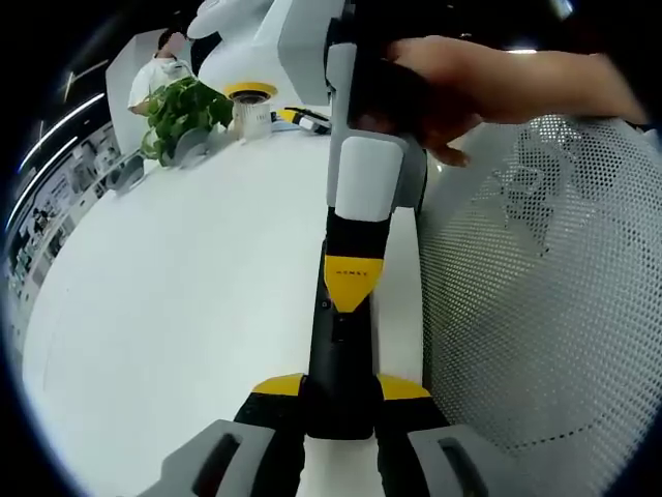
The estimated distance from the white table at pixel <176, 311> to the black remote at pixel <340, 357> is 0.149 m.
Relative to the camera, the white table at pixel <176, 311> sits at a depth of 0.148 m.
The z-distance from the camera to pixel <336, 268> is 0.096 m.
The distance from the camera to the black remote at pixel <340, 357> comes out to 0.113 m.
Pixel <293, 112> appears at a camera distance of 0.386 m.
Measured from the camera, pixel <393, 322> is 0.147 m away.
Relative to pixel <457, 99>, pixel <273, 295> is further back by 0.097 m.
